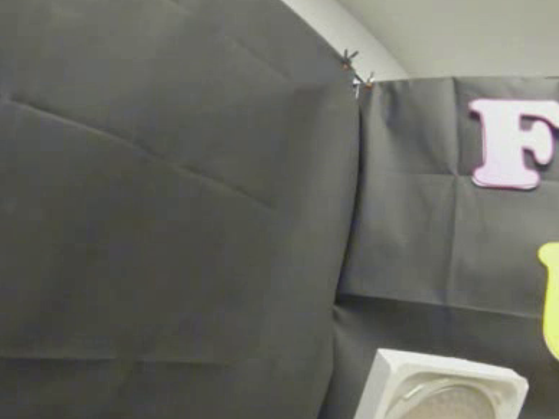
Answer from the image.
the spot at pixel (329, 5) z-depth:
3.07 m.
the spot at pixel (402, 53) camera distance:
3.63 m.
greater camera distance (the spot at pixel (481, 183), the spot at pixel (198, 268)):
The spot at pixel (481, 183).
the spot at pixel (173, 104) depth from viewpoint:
0.88 m.
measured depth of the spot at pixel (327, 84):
1.49 m.
